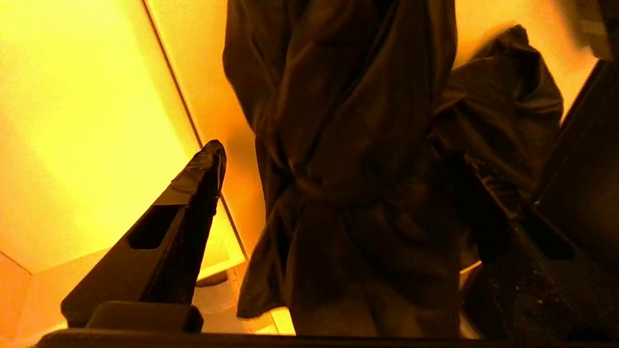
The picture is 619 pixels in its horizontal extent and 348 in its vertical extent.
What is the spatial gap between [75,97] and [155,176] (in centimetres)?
7.7

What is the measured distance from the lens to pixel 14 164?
0.696ft

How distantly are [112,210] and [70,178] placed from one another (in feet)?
0.137

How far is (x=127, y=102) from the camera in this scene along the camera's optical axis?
0.680 feet

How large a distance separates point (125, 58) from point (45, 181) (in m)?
0.118

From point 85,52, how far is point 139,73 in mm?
30

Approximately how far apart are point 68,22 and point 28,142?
9.0cm

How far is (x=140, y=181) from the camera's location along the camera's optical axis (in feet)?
0.811

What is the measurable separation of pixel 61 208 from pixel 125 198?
0.048 meters

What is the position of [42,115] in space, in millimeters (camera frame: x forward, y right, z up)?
(199, -176, 40)

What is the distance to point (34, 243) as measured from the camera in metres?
0.257

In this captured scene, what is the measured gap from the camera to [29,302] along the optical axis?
262 millimetres

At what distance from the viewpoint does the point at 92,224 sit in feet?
0.854

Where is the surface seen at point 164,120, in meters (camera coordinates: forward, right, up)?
(0.221, -0.106, 0.040)

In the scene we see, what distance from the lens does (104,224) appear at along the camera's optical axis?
0.864 feet

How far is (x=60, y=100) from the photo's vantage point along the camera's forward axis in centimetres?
19.6

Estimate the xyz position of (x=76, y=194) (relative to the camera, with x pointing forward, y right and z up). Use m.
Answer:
(0.239, -0.185, -0.014)

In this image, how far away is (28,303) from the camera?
26.2 centimetres
